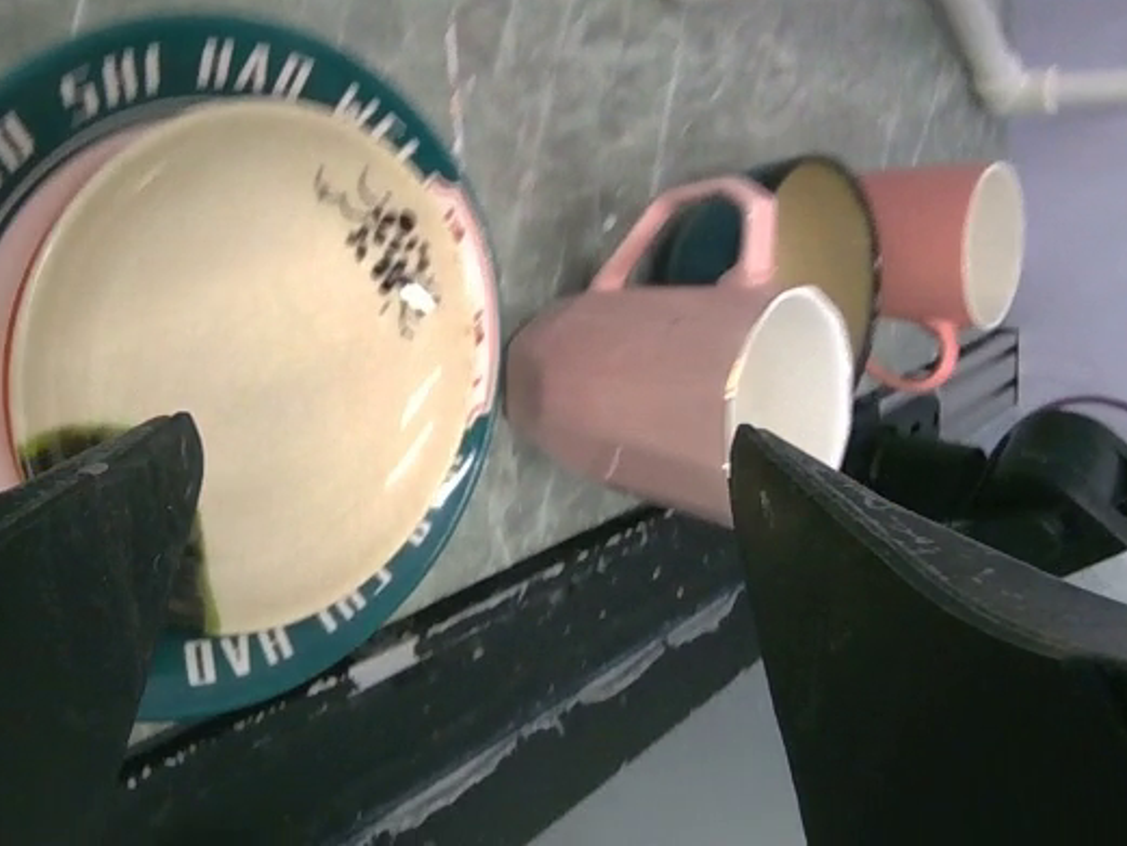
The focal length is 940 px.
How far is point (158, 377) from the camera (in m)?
0.267
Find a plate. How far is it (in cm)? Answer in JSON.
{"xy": [128, 76], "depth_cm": 24.3}
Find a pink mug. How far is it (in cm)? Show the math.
Pixel: (645, 368)
Edges: (594, 479), (792, 288)
Apparent span = √((792 - 594)² + (479 - 288)²) = 275 px
Physical span ≈ 9.7 cm
Distance = focal length · physical span / apparent span = 940 · 9.7 / 275 = 33.2 cm
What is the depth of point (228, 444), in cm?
28.5
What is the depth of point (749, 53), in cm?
47.8
